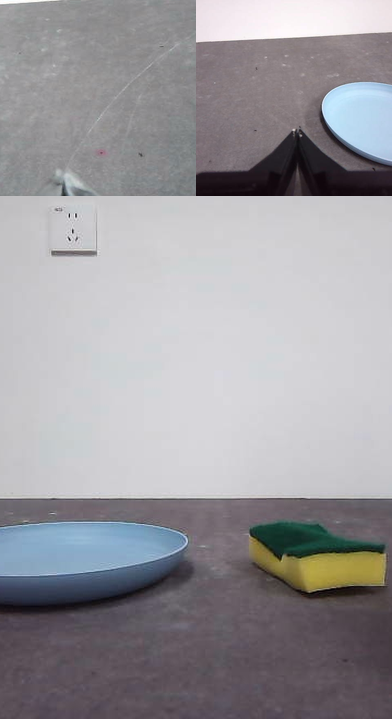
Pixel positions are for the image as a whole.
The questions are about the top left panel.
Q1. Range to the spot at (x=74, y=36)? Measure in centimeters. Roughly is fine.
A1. 56

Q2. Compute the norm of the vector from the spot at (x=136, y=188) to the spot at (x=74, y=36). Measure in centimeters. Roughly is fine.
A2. 36

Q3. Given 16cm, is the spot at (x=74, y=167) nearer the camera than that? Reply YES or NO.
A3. NO

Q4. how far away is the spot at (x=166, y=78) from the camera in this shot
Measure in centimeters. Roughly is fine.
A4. 42

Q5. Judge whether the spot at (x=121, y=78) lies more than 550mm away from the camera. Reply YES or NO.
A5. NO

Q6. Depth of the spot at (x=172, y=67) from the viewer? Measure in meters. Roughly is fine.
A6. 0.45

